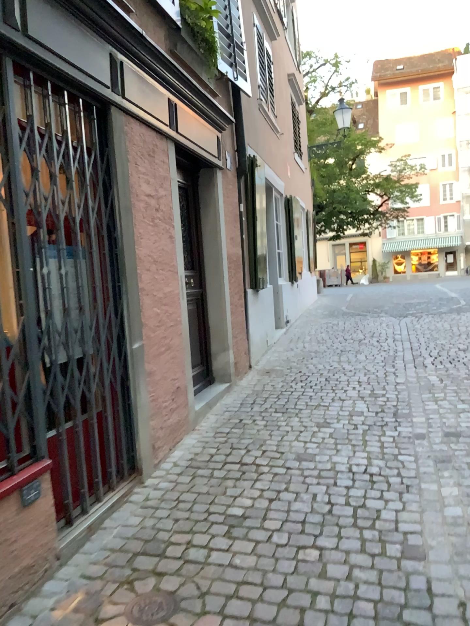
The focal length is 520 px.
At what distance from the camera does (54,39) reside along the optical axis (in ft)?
7.81

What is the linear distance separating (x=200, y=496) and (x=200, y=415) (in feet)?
4.35

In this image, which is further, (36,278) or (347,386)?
(347,386)

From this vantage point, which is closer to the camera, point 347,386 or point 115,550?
point 115,550

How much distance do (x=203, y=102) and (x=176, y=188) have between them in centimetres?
93

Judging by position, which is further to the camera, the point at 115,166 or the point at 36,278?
the point at 115,166

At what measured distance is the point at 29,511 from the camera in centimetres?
205

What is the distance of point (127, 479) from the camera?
2914 mm

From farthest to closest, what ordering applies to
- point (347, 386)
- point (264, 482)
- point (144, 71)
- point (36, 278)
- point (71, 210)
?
point (347, 386), point (144, 71), point (264, 482), point (71, 210), point (36, 278)

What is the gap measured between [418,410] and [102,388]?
7.75ft

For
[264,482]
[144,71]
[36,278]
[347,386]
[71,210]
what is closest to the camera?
[36,278]

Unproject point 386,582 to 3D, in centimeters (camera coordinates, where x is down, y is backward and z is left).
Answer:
(106, -201, -59)

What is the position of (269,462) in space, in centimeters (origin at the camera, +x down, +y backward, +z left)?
(94, -316, -21)

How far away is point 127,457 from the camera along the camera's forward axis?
3.05 meters

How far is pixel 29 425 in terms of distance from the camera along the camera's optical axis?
2.19 metres

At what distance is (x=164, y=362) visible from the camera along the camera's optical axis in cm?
344

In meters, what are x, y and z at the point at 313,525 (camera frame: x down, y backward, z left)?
(1.02, -2.42, -0.37)

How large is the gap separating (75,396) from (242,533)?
1008 millimetres

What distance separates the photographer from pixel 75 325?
2.59 m

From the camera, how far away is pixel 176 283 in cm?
376

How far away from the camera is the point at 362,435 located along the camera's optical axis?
349cm

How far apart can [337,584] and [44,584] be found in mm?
1157

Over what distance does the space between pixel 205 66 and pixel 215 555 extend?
3.88 meters
